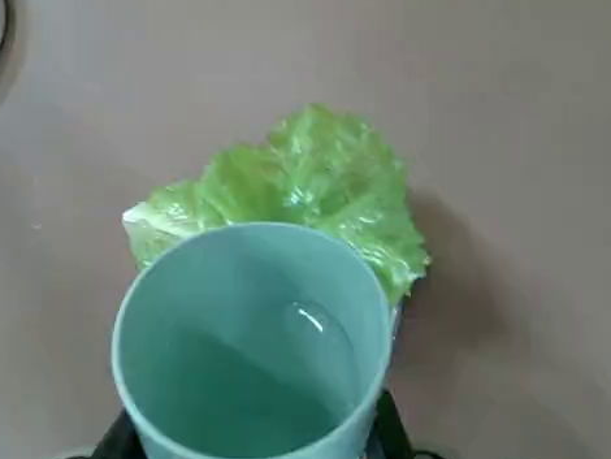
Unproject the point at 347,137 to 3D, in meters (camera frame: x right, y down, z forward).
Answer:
(0.019, -0.042, 0.232)

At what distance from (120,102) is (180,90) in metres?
0.064

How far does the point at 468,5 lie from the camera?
285 mm

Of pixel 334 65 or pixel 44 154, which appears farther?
pixel 44 154

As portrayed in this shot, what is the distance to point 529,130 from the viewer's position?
0.254 metres

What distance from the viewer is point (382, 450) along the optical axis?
116 mm

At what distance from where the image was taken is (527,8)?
26.9cm

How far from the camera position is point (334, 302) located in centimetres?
14.2

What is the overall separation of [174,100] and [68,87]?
0.137 meters

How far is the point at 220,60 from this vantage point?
1.194 ft

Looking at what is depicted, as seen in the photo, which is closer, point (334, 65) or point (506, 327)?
point (506, 327)

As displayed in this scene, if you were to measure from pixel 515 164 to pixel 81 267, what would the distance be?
31.4cm

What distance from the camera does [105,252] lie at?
14.78 inches

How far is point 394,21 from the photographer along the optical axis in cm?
30.5

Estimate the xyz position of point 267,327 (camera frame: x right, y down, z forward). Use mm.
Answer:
(-12, 30, 157)

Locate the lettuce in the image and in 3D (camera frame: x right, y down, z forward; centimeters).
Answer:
(317,182), at (0.6, -2.2, 23.6)

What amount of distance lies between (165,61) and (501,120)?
25.8cm
